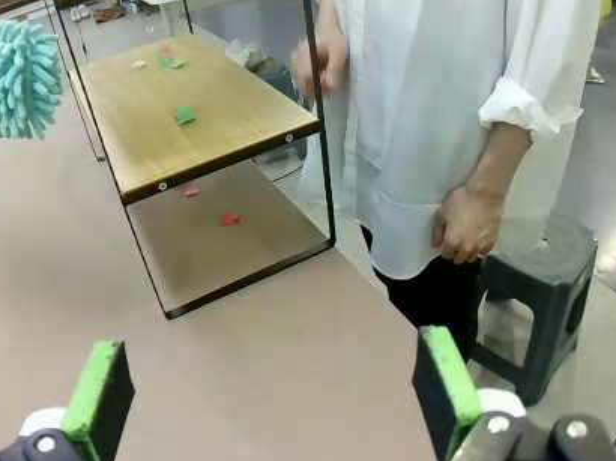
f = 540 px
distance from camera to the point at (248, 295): 57 cm
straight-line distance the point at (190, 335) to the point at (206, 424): 11 cm
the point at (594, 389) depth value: 123 cm
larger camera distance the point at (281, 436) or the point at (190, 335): The point at (190, 335)
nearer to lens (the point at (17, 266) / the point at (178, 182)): The point at (178, 182)
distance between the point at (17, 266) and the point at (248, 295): 32 cm
